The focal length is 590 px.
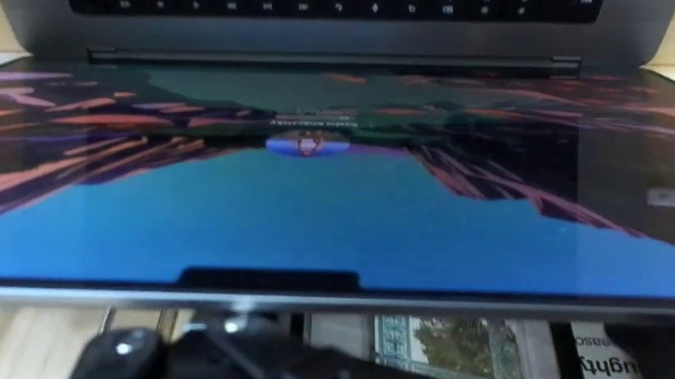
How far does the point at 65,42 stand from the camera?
323 mm

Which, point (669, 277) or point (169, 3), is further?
point (169, 3)

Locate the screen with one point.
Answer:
[298,203]

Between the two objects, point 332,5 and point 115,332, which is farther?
point 332,5

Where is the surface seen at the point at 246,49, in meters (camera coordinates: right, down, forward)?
(-0.049, -0.076, 0.322)

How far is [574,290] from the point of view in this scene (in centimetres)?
11.9

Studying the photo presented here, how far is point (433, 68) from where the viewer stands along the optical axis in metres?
0.316

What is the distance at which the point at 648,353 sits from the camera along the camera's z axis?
138 millimetres

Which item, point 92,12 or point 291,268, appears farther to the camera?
point 92,12

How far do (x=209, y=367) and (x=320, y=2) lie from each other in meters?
0.230

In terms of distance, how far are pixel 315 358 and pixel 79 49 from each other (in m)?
0.287

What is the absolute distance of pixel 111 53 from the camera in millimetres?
325

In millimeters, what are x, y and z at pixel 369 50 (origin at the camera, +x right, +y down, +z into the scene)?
(17, -75, 319)

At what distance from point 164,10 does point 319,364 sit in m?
0.259

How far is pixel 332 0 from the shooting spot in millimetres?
300

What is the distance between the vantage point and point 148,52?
324 millimetres

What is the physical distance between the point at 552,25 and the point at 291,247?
23.4cm

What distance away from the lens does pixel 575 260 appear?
0.423ft
